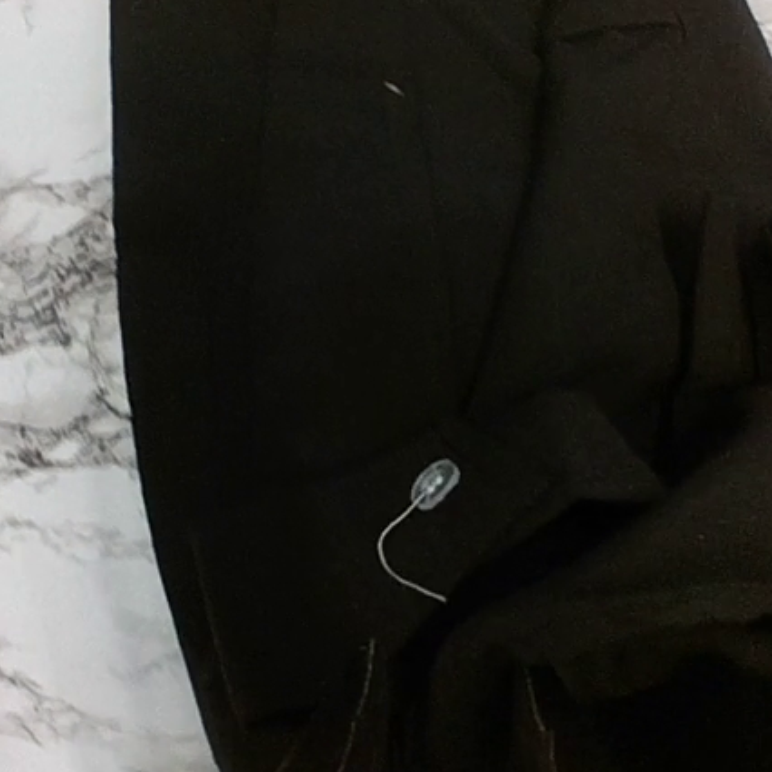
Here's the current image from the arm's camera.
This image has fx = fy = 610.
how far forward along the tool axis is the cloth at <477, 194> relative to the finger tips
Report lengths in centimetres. Around 11 cm.
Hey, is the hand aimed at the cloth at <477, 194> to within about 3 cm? No.
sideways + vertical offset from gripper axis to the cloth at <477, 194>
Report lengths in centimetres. 1 cm right, 6 cm up.
